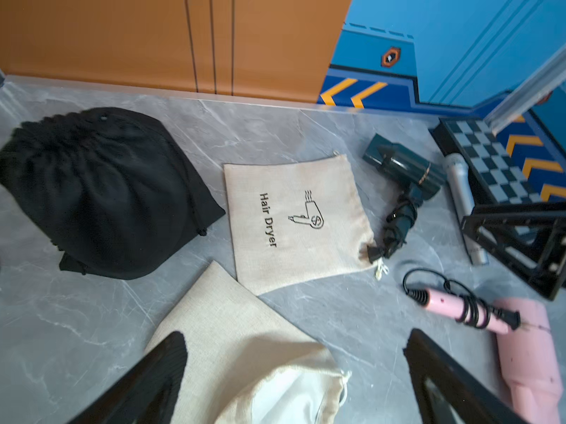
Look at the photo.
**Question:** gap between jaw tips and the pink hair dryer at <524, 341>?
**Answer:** 44.4 centimeters

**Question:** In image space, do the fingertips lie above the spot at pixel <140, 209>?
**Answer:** no

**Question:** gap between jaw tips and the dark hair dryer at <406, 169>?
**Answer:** 43.9 centimeters

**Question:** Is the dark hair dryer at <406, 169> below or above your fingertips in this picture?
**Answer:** above

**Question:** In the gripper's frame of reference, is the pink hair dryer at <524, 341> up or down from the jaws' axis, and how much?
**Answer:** 23.7 centimeters down

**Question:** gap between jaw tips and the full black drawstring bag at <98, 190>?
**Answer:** 18.4 centimeters

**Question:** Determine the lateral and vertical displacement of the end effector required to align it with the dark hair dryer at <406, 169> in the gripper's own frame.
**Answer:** 21.1 centimeters right / 5.7 centimeters down

